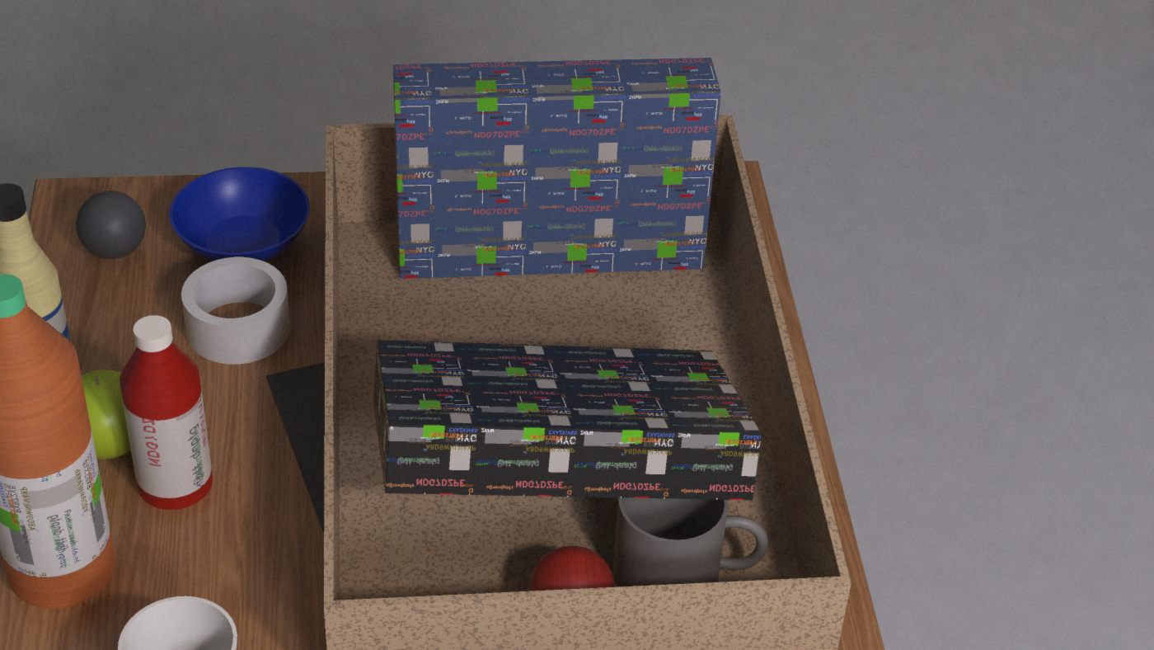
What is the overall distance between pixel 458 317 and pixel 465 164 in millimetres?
151

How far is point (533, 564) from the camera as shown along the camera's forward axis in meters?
1.628

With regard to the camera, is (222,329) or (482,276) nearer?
(222,329)

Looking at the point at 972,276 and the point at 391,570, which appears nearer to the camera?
the point at 391,570

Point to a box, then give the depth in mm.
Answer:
(560, 421), 1505 mm

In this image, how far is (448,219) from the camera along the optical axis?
1845mm

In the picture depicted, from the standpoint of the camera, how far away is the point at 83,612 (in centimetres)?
157.6

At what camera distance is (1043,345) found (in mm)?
2911

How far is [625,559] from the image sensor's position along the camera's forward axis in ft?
5.177

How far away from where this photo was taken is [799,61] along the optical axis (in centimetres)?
343.9

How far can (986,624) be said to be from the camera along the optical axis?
250.9 cm

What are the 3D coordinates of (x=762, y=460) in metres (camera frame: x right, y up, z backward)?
(0.166, -0.121, -1.728)

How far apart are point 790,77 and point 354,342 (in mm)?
1747

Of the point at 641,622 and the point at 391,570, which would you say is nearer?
the point at 641,622

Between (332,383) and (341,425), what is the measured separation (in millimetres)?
135

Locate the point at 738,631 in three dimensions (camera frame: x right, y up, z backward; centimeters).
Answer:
(12.6, -23.8, -150.2)

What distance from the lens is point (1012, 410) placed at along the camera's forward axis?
2805mm

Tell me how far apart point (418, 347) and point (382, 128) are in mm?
327
